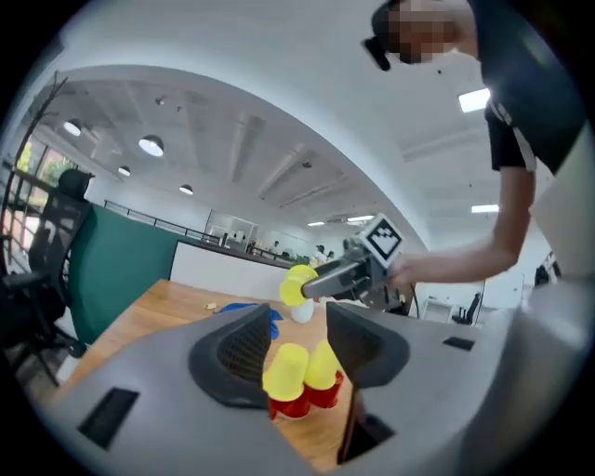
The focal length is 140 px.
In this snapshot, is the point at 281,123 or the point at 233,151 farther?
the point at 233,151

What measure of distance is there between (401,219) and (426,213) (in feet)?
6.070

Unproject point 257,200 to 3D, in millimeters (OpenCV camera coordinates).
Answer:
(-1731, -1564, 5702)

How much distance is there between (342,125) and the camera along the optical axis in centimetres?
126.7

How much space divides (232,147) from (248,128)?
3.047 ft

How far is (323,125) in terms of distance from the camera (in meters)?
1.111

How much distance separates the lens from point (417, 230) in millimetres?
2456

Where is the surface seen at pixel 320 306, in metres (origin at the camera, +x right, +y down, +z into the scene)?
(0.164, 0.509, 0.956)

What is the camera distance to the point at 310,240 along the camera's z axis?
6.033 metres

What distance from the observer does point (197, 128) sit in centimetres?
248.4

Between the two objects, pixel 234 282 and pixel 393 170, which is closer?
pixel 234 282

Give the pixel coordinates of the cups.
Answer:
(286, 372)

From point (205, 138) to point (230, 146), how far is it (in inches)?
27.80

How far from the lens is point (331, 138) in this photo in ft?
3.768

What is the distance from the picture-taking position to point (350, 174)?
147.3cm

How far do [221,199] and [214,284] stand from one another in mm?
5311

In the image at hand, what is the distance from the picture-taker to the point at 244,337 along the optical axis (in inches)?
3.00
